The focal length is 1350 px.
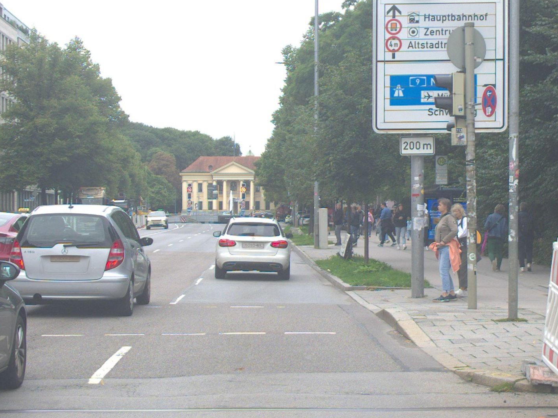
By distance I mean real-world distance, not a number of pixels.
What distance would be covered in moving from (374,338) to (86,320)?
449 cm

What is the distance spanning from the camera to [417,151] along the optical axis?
927 inches

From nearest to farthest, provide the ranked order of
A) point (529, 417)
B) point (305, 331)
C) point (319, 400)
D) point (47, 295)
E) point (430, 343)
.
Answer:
point (529, 417) < point (319, 400) < point (430, 343) < point (305, 331) < point (47, 295)

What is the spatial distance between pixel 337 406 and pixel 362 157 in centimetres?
2458

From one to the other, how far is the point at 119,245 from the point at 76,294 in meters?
0.87

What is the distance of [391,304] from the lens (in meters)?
22.3

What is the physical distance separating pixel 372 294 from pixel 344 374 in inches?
516

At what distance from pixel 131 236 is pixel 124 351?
15.4 ft

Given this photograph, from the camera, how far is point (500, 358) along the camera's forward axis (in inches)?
507

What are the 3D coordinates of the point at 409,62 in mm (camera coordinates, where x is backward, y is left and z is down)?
(-23379, -2267, -2529)

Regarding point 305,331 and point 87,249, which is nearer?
point 305,331

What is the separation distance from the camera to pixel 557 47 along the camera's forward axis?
101ft

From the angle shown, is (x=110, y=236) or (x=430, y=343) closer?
(x=430, y=343)

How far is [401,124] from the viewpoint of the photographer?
76.8 feet

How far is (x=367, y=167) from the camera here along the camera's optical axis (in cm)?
3426

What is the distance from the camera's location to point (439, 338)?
1476 centimetres

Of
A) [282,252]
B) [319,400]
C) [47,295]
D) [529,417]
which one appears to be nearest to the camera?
[529,417]

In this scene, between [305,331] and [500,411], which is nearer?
[500,411]

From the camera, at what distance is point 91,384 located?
37.4 ft

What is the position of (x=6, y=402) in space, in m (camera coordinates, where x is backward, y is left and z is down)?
(-10.26, 2.07, 1.46)

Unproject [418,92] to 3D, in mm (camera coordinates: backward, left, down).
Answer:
(-23374, -2416, -2017)

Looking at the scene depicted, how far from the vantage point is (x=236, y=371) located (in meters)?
12.0

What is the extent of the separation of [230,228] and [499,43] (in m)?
9.40
